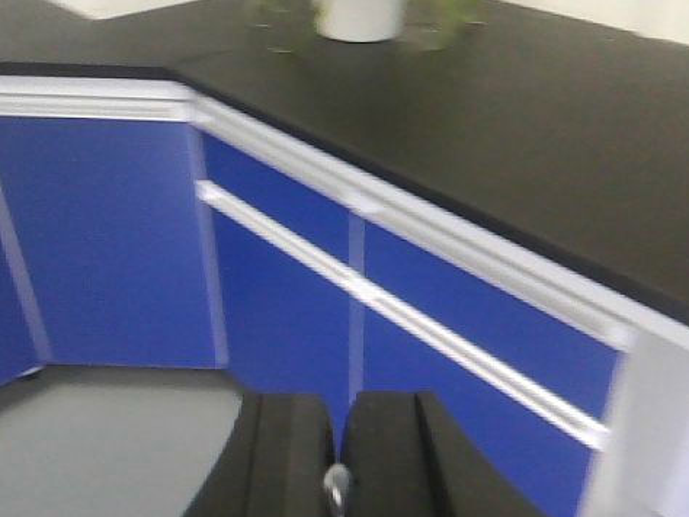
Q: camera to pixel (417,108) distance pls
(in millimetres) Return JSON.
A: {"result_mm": 949}
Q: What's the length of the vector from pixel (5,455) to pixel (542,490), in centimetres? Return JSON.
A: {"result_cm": 104.3}
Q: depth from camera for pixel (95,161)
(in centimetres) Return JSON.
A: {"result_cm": 122.1}
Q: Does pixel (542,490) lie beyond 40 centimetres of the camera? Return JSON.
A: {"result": true}
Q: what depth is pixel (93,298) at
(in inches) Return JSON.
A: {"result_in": 54.8}
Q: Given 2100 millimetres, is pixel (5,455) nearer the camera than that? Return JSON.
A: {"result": true}
